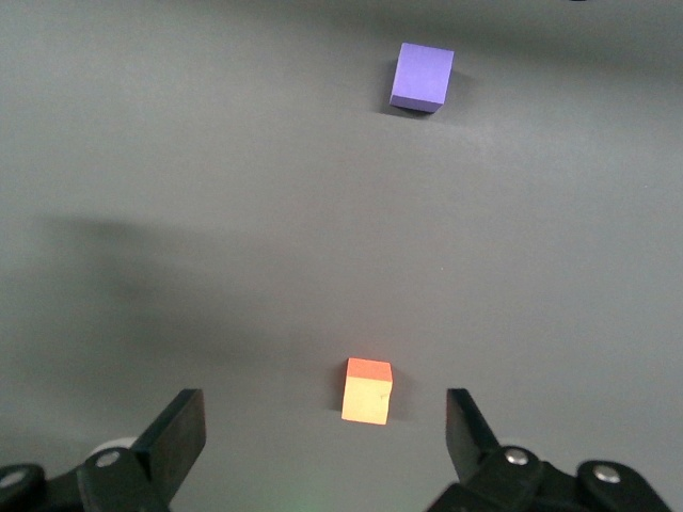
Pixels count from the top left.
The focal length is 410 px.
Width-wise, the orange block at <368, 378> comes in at 58 millimeters.
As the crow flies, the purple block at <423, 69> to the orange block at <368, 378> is 385 millimeters.
